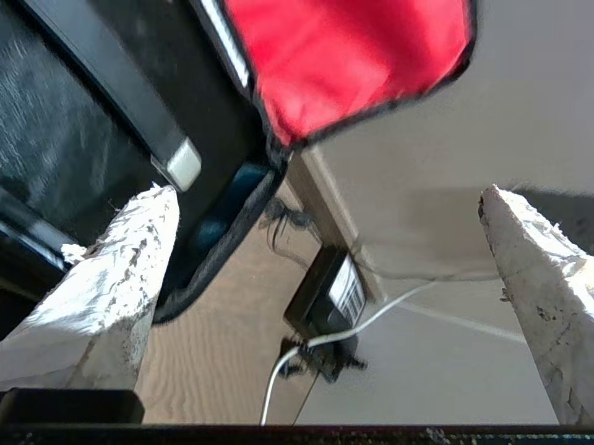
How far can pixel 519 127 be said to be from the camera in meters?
0.37

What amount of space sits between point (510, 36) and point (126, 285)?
0.34 m

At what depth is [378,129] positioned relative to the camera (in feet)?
1.52

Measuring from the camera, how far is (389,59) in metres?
0.32

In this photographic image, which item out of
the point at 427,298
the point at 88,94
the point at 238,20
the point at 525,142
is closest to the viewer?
the point at 88,94

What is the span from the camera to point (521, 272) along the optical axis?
0.315ft

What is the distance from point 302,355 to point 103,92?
61.1cm

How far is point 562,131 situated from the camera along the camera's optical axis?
1.169 ft

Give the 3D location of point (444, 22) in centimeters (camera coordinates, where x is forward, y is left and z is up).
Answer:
(30.1, -11.1, 15.1)

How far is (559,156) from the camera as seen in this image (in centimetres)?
37.8

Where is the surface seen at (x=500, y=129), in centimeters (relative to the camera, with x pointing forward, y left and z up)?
(38.6, -19.7, 9.0)

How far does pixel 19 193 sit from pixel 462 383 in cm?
73.4

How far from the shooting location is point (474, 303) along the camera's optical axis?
0.69 meters

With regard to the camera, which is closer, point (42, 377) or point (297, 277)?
point (42, 377)

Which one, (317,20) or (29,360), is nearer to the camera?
(29,360)

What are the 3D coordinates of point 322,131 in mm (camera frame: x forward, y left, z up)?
(349, -22, 79)

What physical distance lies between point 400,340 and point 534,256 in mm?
773

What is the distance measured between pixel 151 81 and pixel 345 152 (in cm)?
31.2

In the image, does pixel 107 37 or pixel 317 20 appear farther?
pixel 317 20

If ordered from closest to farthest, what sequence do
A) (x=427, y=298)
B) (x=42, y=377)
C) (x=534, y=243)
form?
1. (x=42, y=377)
2. (x=534, y=243)
3. (x=427, y=298)

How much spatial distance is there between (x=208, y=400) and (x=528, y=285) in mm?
578

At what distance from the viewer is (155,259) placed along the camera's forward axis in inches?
3.87

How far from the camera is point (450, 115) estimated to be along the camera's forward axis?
400mm
